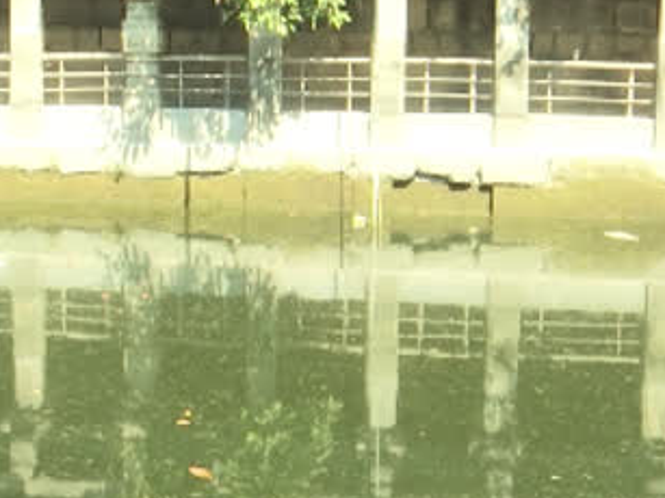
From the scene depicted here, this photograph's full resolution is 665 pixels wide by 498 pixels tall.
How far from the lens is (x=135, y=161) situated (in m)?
14.0

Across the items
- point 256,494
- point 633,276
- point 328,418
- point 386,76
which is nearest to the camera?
point 256,494

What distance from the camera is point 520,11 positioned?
13718 millimetres

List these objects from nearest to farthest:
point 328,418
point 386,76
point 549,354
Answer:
point 328,418
point 549,354
point 386,76

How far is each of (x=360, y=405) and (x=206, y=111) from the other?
638 centimetres

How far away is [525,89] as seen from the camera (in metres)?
13.7

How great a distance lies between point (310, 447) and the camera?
291 inches

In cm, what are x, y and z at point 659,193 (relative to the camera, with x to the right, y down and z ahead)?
(314, -54, 1370)

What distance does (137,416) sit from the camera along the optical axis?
7773mm

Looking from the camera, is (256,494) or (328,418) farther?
(328,418)

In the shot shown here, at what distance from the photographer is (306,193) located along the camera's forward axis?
1390 centimetres

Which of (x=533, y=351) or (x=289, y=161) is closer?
(x=533, y=351)

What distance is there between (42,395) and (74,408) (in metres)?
0.32

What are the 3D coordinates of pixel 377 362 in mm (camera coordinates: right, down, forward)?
(287, 726, 9031)

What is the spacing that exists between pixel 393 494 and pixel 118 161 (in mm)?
7962

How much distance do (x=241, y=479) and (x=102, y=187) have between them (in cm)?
767

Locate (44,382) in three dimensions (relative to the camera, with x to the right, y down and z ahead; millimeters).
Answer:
(-1737, 803, 8367)

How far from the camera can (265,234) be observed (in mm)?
13170

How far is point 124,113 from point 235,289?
12.5 feet

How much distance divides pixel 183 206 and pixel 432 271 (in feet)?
10.9

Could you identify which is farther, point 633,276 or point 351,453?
point 633,276

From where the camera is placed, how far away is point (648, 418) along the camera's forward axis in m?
8.00

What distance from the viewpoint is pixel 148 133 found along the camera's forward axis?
1400cm
